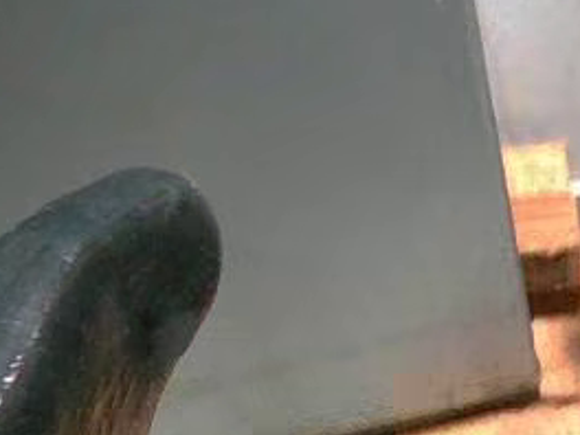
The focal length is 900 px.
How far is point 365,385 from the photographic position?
815 mm

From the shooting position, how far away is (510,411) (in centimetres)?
80.8

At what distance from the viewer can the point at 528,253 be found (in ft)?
3.16

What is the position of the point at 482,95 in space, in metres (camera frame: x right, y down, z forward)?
(0.135, -0.086, 0.614)

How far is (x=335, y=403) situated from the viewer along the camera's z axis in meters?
0.83

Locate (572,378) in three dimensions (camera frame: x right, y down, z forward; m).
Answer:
(0.260, 0.149, 0.809)

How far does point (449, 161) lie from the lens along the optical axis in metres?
0.65

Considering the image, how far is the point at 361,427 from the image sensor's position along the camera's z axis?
84.8 centimetres

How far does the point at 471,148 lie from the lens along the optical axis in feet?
2.11

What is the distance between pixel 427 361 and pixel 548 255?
9.53 inches

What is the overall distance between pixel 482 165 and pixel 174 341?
580mm

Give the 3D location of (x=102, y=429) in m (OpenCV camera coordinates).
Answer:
(-0.015, 0.017, 0.077)

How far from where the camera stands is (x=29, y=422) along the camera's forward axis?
6.5cm

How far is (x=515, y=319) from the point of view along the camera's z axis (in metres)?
0.77
